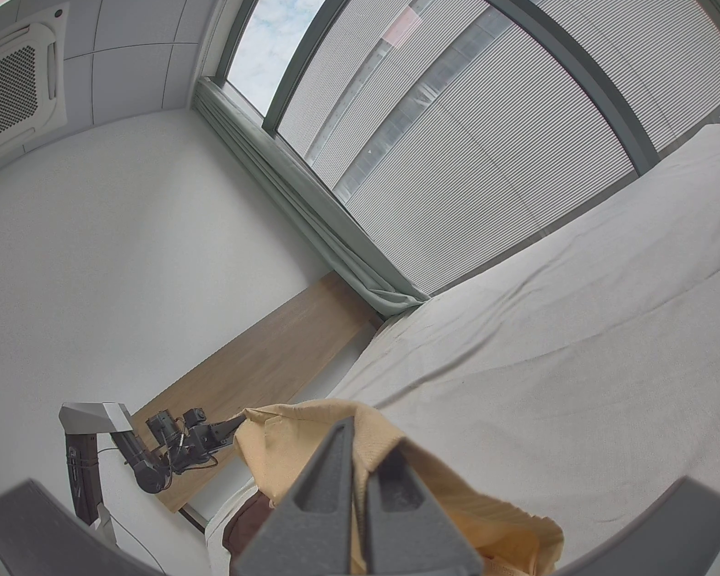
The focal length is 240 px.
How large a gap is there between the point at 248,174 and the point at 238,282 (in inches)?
35.99

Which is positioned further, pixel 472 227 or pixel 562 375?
pixel 472 227

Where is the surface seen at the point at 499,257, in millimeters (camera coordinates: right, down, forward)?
(677, -153, 1050)

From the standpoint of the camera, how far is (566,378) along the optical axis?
0.957 feet

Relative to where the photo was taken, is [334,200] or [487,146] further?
[334,200]

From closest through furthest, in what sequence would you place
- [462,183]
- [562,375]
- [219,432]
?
[562,375], [219,432], [462,183]

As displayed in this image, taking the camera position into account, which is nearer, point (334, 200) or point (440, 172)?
point (440, 172)

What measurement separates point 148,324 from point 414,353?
46.01 inches

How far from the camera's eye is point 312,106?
4.092 feet

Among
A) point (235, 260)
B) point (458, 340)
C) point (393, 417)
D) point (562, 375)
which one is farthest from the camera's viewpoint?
point (235, 260)

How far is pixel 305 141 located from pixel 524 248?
141.1cm

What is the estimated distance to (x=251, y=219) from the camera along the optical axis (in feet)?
4.641

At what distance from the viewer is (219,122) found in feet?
4.686

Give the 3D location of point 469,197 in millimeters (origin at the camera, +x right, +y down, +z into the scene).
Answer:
(515, -429, 1022)

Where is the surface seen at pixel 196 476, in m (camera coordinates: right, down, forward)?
(-0.631, 0.722, 0.633)

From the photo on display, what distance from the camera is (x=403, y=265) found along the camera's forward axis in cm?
136.3

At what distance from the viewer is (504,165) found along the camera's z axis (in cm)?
88.1

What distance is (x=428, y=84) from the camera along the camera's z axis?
889 mm

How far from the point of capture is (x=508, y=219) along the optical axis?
3.155 ft

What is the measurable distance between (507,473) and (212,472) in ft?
3.318

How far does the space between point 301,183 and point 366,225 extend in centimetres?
46.4

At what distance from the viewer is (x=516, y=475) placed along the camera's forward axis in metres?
0.225

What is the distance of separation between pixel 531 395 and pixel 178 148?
2.257 m
